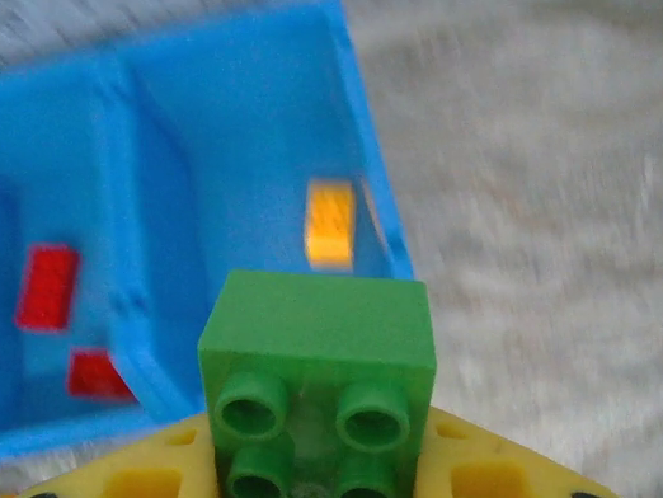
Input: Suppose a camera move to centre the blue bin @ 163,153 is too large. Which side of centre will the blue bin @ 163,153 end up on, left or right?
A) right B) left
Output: A
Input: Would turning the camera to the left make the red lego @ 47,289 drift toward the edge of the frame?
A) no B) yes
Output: A
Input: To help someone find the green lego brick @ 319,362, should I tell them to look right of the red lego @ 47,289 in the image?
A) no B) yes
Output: B
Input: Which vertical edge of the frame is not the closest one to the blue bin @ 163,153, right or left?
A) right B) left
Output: A
